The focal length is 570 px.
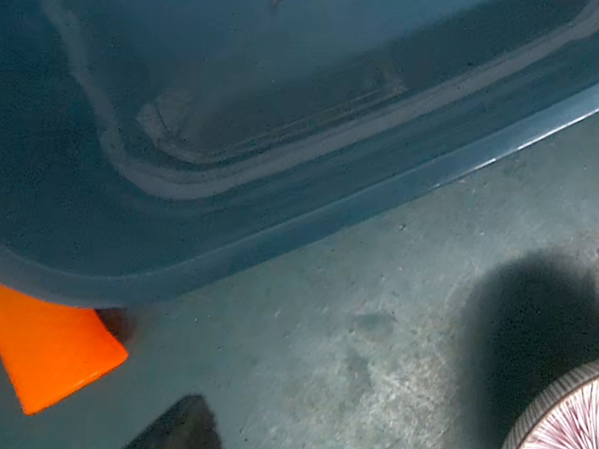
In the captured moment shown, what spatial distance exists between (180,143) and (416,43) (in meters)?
0.10

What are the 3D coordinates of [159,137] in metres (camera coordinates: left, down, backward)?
(0.048, -0.032, -0.238)

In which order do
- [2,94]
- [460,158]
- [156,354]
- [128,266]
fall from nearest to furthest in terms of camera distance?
[460,158]
[128,266]
[2,94]
[156,354]

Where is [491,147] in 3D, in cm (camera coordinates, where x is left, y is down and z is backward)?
(-5.4, -2.0, -15.6)

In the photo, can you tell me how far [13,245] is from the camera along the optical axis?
0.18 meters

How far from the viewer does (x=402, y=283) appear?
0.24 m

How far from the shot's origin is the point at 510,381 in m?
0.23

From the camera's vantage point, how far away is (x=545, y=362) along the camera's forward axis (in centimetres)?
23.2

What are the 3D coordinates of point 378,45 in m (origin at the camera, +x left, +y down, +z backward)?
(-0.030, -0.066, -0.221)

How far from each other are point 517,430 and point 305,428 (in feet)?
0.29

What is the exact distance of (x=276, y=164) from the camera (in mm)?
229

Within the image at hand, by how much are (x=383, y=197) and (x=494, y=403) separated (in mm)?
120

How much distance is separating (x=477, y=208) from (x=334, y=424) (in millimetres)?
97

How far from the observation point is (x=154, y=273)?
6.81 inches

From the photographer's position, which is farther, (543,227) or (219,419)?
(219,419)

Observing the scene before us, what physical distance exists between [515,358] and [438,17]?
13.6 cm

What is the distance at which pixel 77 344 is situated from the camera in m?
0.24

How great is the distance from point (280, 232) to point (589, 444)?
151 millimetres

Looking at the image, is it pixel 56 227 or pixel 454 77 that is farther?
pixel 454 77

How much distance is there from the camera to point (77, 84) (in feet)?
0.78

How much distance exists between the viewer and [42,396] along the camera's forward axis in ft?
0.79

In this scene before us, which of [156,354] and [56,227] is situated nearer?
[56,227]

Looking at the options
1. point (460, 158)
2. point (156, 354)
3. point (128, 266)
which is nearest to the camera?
point (460, 158)
